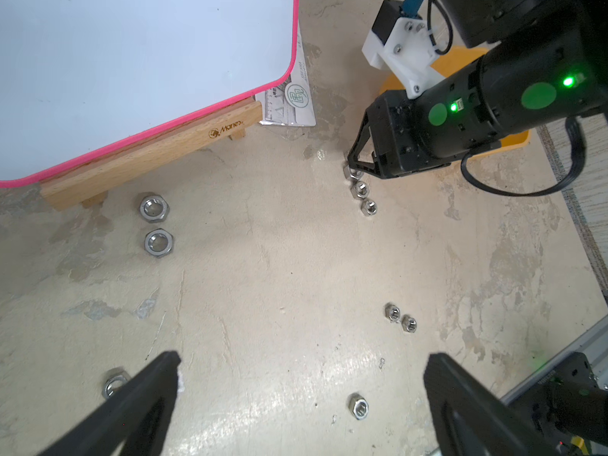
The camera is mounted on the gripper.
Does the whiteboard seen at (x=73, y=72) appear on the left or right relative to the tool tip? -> left
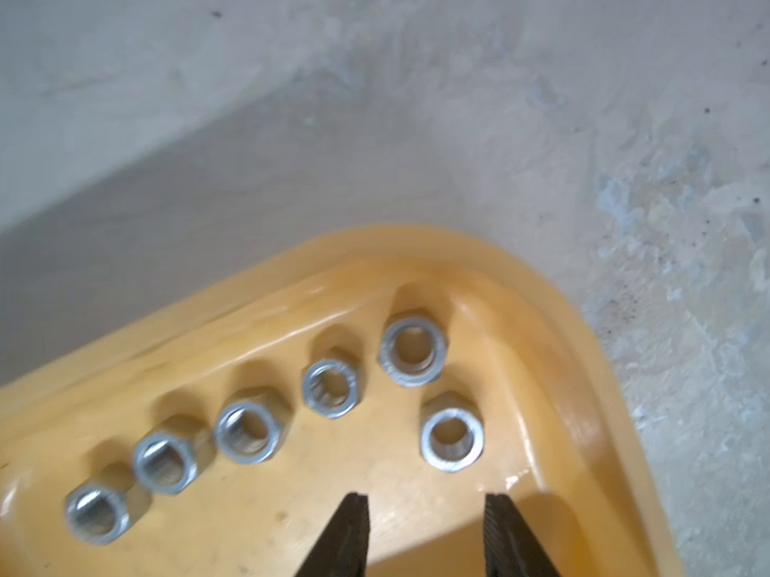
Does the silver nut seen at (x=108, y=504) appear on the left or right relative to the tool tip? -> left
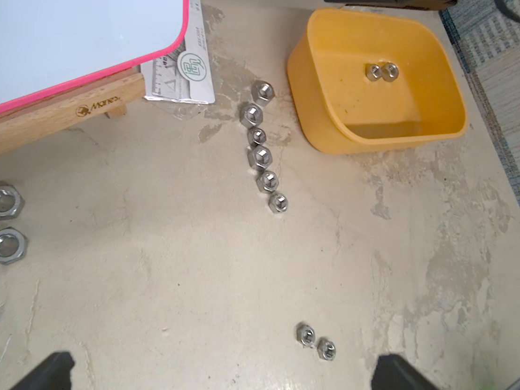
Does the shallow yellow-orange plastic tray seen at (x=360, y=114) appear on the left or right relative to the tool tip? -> right
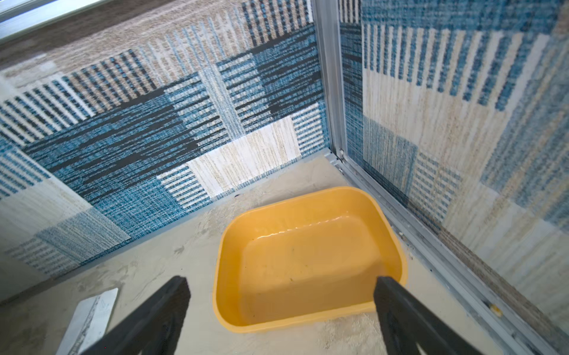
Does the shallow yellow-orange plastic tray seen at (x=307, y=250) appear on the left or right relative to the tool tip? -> right
